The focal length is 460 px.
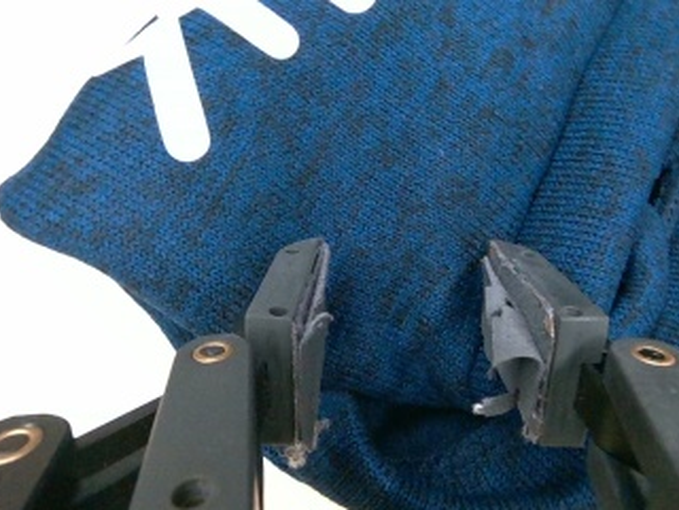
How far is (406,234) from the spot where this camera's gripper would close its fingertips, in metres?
0.015

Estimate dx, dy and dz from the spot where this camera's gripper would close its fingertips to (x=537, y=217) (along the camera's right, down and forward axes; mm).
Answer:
(36, -17, 7)

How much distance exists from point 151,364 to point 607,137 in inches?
5.83

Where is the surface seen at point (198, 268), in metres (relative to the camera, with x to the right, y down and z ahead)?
(-0.032, 0.003, 0.108)

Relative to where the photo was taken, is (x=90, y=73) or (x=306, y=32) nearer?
(x=306, y=32)

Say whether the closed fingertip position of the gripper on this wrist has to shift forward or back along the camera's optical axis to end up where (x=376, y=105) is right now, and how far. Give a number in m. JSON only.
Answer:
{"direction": "forward", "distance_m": 0.026}

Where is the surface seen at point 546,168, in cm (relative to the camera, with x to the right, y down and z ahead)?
(5.9, -2.4, 12.7)

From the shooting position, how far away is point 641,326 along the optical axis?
0.102m

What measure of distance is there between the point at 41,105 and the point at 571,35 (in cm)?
19.0

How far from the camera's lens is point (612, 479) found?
0.062 m

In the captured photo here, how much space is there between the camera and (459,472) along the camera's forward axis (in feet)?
0.313

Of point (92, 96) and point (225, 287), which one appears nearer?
point (225, 287)

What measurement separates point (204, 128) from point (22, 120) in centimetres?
9.3

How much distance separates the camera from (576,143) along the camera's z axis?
129 mm

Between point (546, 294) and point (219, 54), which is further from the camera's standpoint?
point (219, 54)

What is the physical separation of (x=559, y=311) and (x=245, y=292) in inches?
2.73

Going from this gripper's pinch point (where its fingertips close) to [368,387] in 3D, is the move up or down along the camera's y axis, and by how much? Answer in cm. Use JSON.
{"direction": "down", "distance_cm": 2.4}

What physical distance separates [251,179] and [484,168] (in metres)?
0.062

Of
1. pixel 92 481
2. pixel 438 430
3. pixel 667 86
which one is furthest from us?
pixel 667 86

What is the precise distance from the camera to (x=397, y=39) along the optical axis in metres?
0.142

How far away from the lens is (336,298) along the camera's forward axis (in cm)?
11.5

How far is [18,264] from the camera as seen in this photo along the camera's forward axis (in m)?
0.153

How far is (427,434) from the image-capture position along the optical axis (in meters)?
0.106

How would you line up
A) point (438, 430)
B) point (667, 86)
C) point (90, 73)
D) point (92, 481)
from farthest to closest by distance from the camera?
point (90, 73), point (667, 86), point (438, 430), point (92, 481)

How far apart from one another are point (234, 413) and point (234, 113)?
0.308 ft

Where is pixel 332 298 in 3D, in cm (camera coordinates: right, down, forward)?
(-0.2, 1.1, 11.5)

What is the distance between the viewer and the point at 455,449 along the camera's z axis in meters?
0.098
